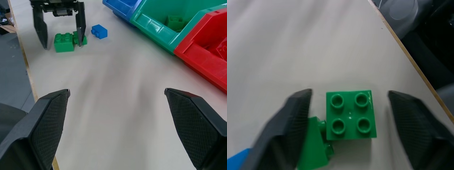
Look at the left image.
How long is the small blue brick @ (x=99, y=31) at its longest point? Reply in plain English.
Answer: It measures roughly 36 mm.
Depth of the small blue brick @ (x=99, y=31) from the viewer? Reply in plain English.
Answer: Roughly 276 mm from the viewpoint.
